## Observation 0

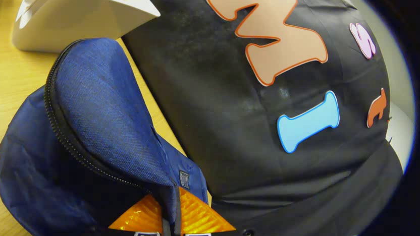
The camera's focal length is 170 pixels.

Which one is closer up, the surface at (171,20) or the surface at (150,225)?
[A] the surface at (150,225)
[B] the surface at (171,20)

[A] the surface at (150,225)

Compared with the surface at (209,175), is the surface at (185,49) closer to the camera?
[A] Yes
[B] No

[A] Yes

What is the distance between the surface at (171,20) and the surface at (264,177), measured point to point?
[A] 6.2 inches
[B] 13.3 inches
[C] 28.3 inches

[C] 28.3 inches

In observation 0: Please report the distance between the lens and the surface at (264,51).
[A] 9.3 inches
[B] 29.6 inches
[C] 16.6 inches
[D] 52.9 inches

[C] 16.6 inches

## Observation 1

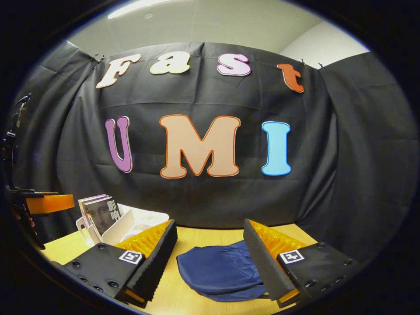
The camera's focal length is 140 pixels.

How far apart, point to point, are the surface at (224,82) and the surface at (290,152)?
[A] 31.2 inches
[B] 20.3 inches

[B] 20.3 inches

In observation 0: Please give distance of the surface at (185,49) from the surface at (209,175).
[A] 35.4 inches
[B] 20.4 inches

[B] 20.4 inches

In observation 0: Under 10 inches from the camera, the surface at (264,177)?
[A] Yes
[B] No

[B] No

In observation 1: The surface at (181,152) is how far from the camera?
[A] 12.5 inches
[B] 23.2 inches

[B] 23.2 inches

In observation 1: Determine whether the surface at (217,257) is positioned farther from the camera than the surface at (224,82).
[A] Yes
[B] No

[B] No

